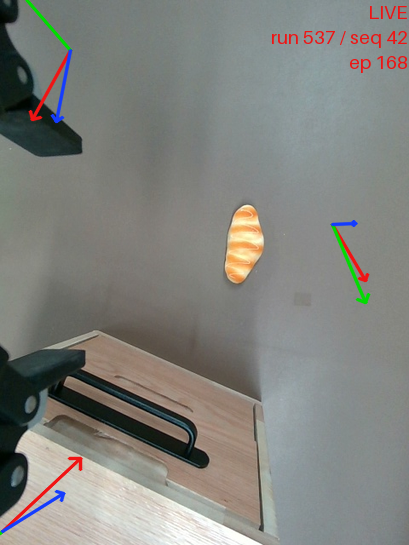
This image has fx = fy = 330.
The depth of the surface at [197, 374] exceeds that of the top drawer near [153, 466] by 29.0 centimeters.
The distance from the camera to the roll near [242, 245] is 56.0 centimeters.
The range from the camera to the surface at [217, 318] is 60.0 centimeters.
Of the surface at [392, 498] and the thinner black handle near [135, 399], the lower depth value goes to the thinner black handle near [135, 399].
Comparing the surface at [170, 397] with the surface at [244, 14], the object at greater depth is the surface at [244, 14].
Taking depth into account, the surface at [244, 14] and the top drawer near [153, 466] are 72.2 centimeters apart.
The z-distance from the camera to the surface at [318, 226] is 57.4 centimeters.
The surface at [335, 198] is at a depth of 57.0 centimeters.
